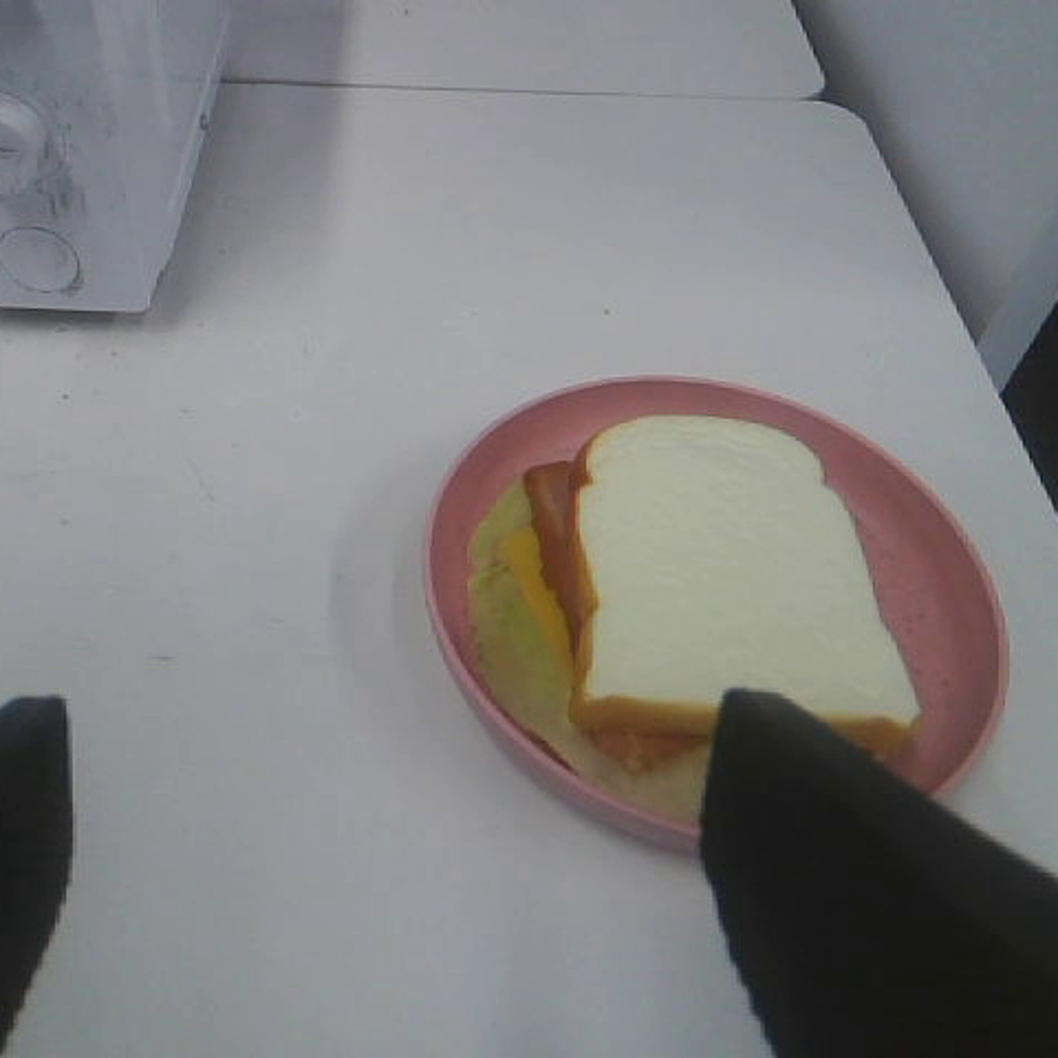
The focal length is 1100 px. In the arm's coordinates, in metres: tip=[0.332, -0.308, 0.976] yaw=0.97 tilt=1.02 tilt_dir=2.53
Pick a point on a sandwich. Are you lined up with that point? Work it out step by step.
Sandwich: at (724, 576)
Where the gripper would land if it went straight down: below the picture
Offset right in the picture ≈ 0.126 m
Offset up in the picture ≈ 0.158 m
Picture right, in the arm's axes = (cos(yaw), sin(yaw)) = (cos(0.97), sin(0.97)) = (0.565, 0.825)
Picture up, in the arm's axes = (-sin(yaw), cos(yaw)) = (-0.825, 0.565)
Move = offset right × picture right + offset up × picture up = 0.126 × (0.565, 0.825) + 0.158 × (-0.825, 0.565) = (-0.059, 0.193) m
Goal = tip + move = (0.332, -0.308) + (-0.059, 0.193) = (0.273, -0.115) m
Length of the move = √((-0.059)² + 0.193²) = 0.202 m
Lined up (within 0.02 m)? 0.202 ≥ 0.02, so no
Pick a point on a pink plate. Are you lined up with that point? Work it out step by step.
Pink plate: at (946, 552)
Where the gripper would land if it went straight down: below the picture
Offset right in the picture ≈ 0.222 m
Offset up in the picture ≈ 0.185 m
Picture right, in the arm's axes = (cos(yaw), sin(yaw)) = (cos(0.97), sin(0.97)) = (0.565, 0.825)
Picture up, in the arm's axes = (-sin(yaw), cos(yaw)) = (-0.825, 0.565)
Move = offset right × picture right + offset up × picture up = 0.222 × (0.565, 0.825) + 0.185 × (-0.825, 0.565) = (-0.027, 0.288) m
Goal = tip + move = (0.332, -0.308) + (-0.027, 0.288) = (0.305, -0.020) m
Length of the move = √((-0.027)² + 0.288²) = 0.289 m
Lined up (within 0.02 m)? 0.289 ≥ 0.02, so no
